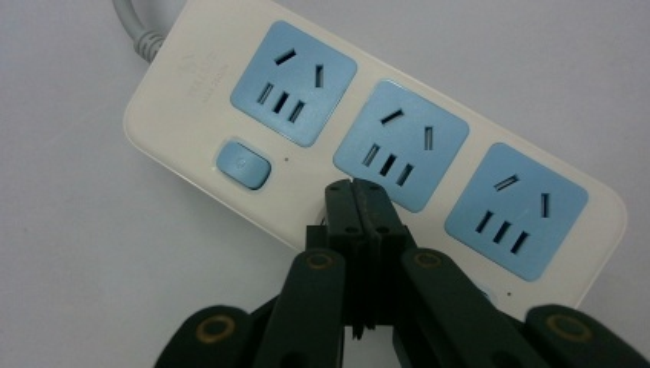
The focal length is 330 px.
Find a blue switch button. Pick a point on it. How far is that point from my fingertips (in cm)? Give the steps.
Where the fingertips would meet: pixel (353, 206), depth ≈ 11.4 cm
Blue switch button: pixel (244, 163), depth ≈ 11.3 cm
Forward = object depth - fingertip depth = 11.3 - 11.4 = -0.1 cm
Right of the fingertips ≈ -3.7 cm
Down from the fingertips ≈ -1.5 cm
Distance = √(forward² + right² + down²) = √((-0.1)² + (-3.7)² + (-1.5)²) = 4.0 cm
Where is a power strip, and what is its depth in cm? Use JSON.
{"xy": [175, 85], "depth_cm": 11.9}
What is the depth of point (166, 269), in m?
0.147
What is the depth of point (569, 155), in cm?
13.3
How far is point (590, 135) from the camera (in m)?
0.133
